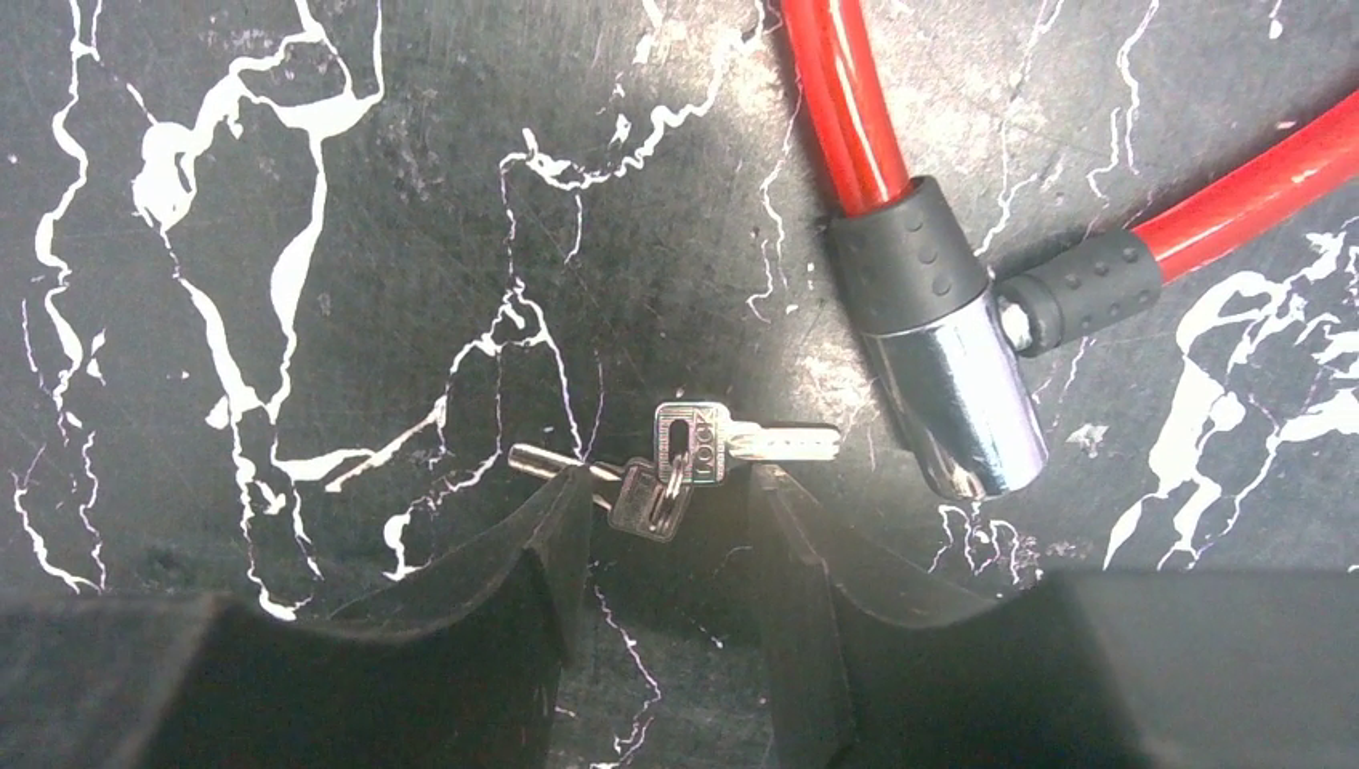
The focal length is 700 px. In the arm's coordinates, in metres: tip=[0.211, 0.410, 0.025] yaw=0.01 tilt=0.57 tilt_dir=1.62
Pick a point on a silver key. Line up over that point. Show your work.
Silver key: at (701, 433)
Going straight down, the gripper lands at: (672, 470)
Gap right in the image: about 0.006 m
Gap up in the image: about 0.009 m
Image right, in the arm's axes = (cos(yaw), sin(yaw)) = (cos(0.01), sin(0.01)) = (1.000, 0.010)
Image up, in the arm's axes = (-sin(yaw), cos(yaw)) = (-0.010, 1.000)
Move = gap right * image right + gap up * image up = 0.006 * (1.000, 0.010) + 0.009 * (-0.010, 1.000) = (0.006, 0.009) m
Target = tip + move = (0.211, 0.410) + (0.006, 0.009) = (0.217, 0.419) m
Length of the move = sqrt(0.006^2 + 0.009^2) = 0.011 m
Lined up before the move (within 0.02 m)? 0.011 < 0.02, so yes
